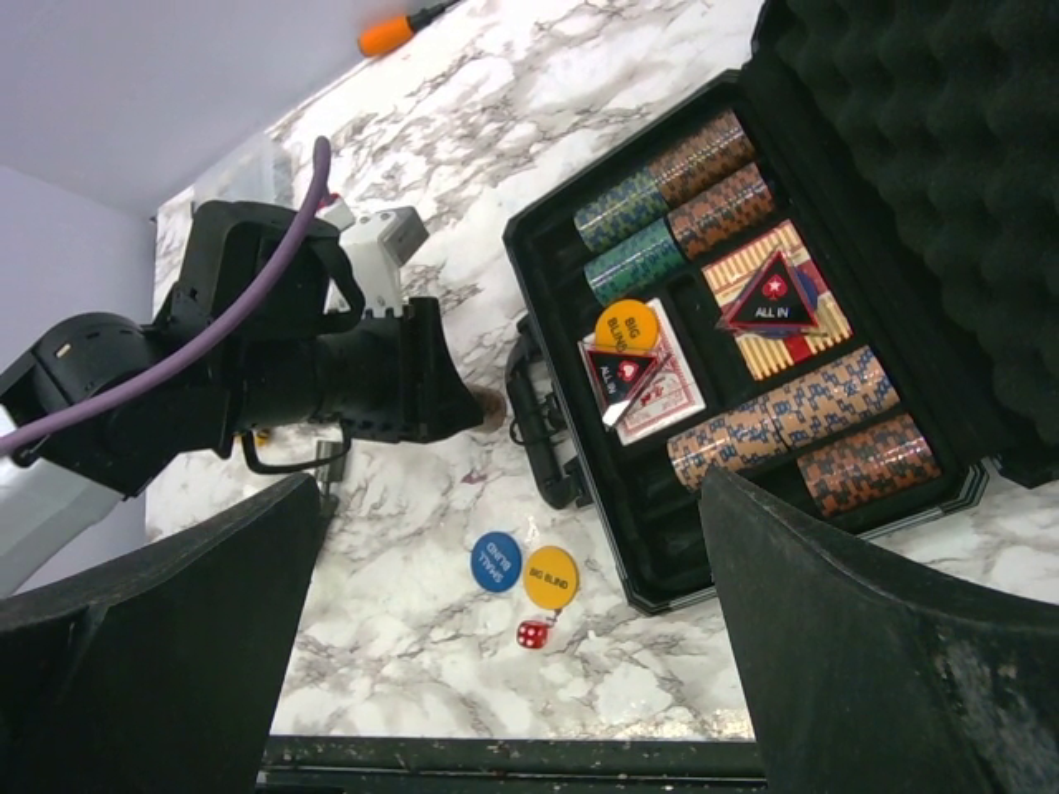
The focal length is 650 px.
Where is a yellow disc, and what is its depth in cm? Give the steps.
Location: (550, 578)
Edges: (551, 546), (551, 609)
Size in pixels = 609 − 546 = 63 px
Actual size ≈ 4.7 cm
Depth = focal length × actual size ÷ size in pixels = 650 × 4.7 ÷ 63 = 48.5 cm
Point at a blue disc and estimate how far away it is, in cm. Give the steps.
Location: (493, 554)
Edges: (496, 533), (496, 591)
Size in pixels = 591 − 533 = 58 px
Actual size ≈ 4.6 cm
Depth = focal length × actual size ÷ size in pixels = 650 × 4.6 ÷ 58 = 51.6 cm
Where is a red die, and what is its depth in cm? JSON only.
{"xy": [531, 637], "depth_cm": 48.8}
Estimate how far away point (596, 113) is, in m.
0.560
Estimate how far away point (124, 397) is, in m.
0.287
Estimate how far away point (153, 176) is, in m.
0.888
